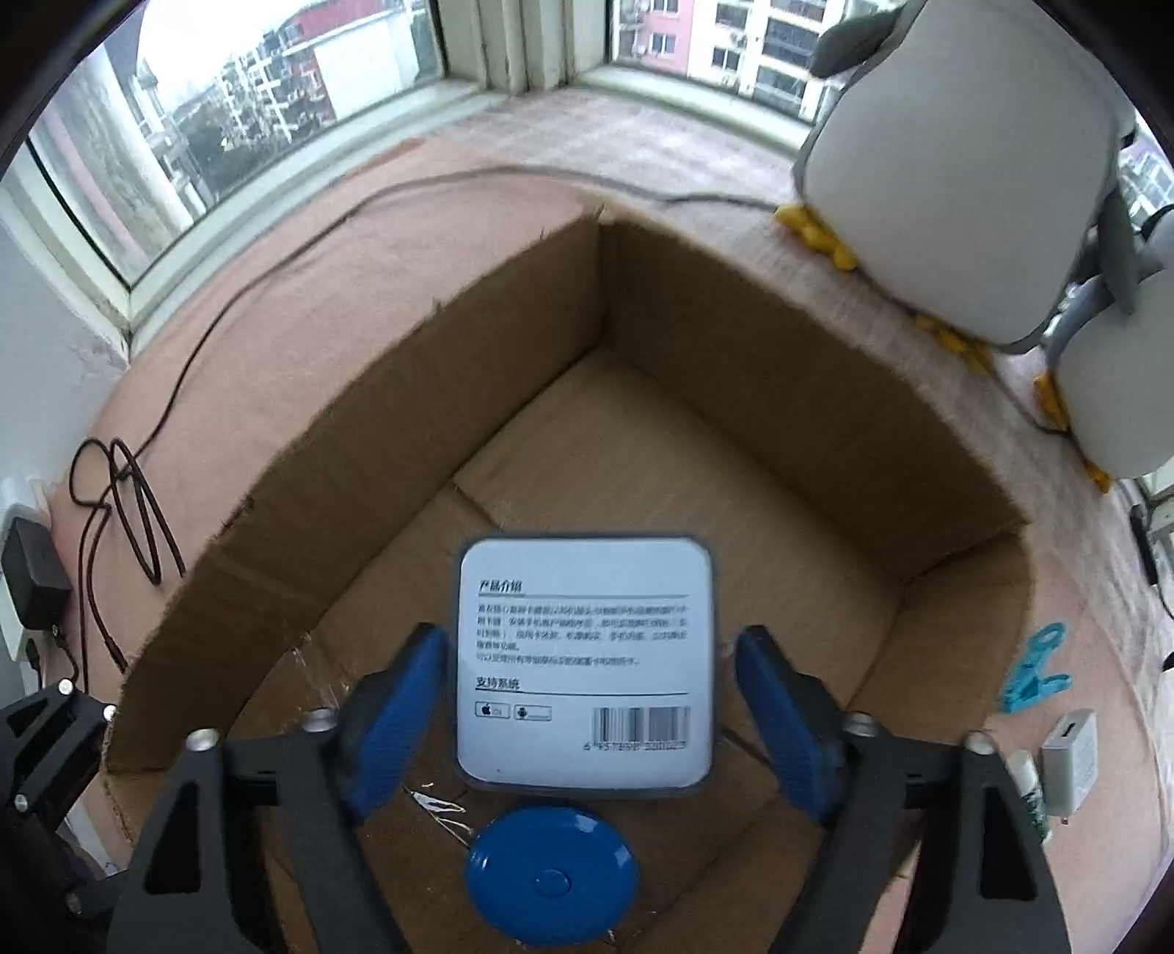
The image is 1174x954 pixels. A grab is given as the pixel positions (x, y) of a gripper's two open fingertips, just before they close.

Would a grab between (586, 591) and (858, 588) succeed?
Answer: No

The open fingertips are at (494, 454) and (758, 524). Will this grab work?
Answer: No

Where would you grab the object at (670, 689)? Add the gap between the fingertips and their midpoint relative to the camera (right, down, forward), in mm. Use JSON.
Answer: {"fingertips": [[431, 661], [733, 668]], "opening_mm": 90, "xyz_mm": [-3, 46, 124]}

